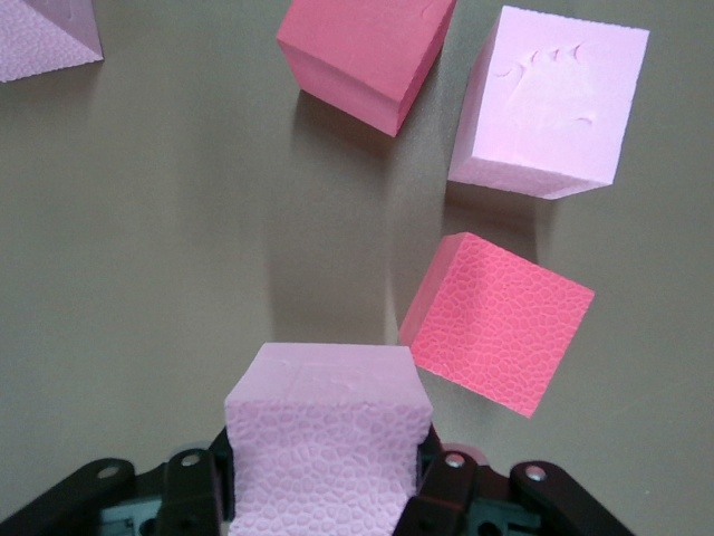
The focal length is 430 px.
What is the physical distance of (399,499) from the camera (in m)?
0.129

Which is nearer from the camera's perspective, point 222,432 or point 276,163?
point 222,432

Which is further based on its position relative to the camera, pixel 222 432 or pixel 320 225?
pixel 320 225

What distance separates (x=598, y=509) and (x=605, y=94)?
157mm

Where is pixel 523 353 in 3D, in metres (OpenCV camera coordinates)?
(0.068, 0.034, 0.180)

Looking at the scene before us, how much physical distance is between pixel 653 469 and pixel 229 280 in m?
0.263

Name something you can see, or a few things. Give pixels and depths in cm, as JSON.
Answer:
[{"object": "pink block", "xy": [327, 441], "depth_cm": 12.6}]

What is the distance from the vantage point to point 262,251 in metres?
0.243

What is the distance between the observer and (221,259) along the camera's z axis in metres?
0.245

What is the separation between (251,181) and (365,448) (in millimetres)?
166

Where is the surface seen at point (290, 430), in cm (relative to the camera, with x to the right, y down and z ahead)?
(-2.0, 4.5, 12.4)

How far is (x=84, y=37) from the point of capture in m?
0.225

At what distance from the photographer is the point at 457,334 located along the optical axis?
0.595 feet

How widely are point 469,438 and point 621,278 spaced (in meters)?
0.123

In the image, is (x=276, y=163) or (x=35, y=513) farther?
(x=276, y=163)

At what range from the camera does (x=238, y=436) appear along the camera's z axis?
12.4 centimetres

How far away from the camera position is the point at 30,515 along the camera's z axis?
0.298ft

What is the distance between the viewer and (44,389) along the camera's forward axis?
9.97 inches
